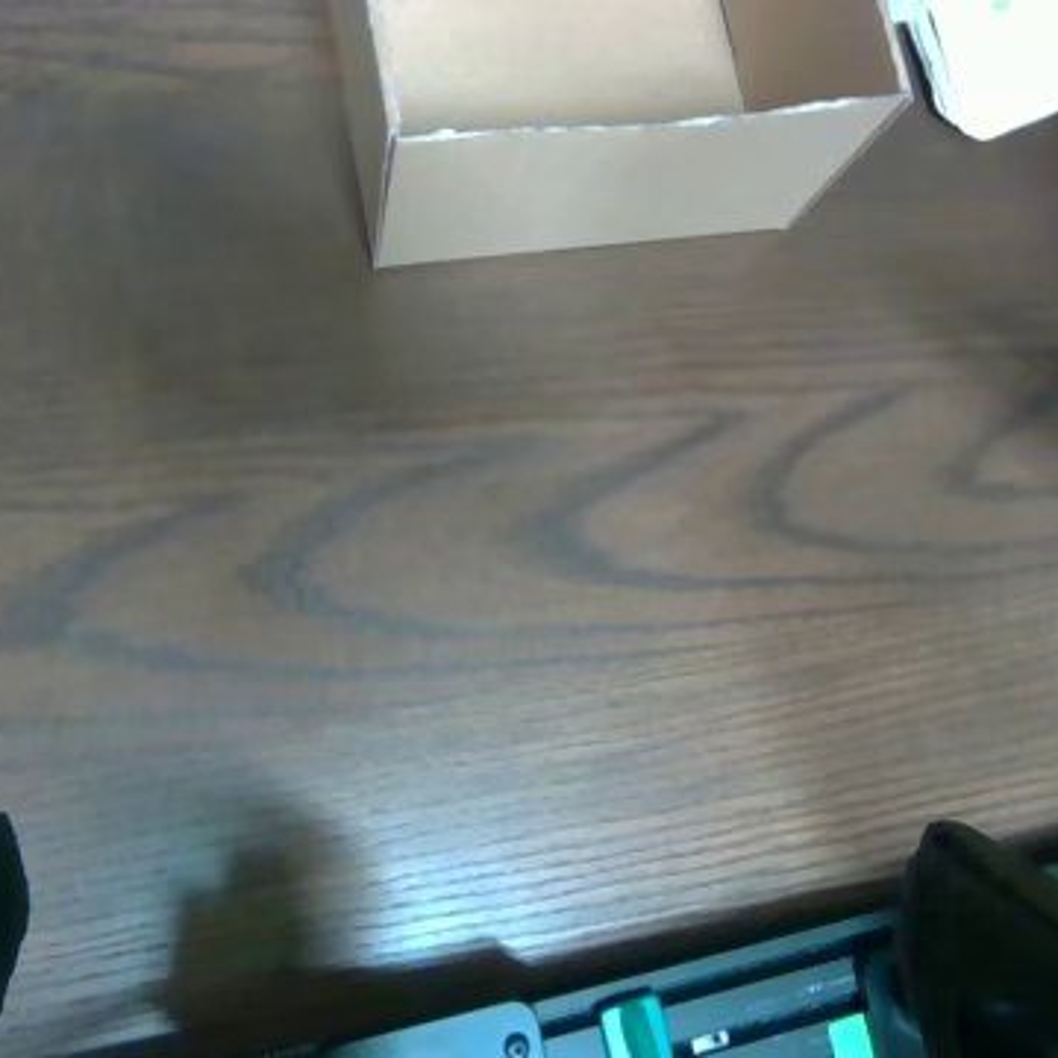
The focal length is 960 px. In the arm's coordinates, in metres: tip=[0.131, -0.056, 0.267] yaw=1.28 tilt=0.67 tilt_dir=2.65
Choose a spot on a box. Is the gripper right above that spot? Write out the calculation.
Box: pixel (733, 92)
Where the gripper would land: (342, 759)
Gap right in the image ≈ 0.171 m
Gap up in the image ≈ 0.303 m
Image right, in the arm's axes = (cos(yaw), sin(yaw)) = (cos(1.28), sin(1.28)) = (0.287, 0.958)
Image up, in the arm's axes = (-sin(yaw), cos(yaw)) = (-0.958, 0.287)
Move = gap right · image right + gap up · image up = 0.171 · (0.287, 0.958) + 0.303 · (-0.958, 0.287) = (-0.241, 0.251) m
New position = tip + move = (0.131, -0.056) + (-0.241, 0.251) = (-0.110, 0.195) m
Length of the move = √((-0.241)² + 0.251²) = 0.348 m
Lined up (within 0.02 m)? 0.348 ≥ 0.02, so no
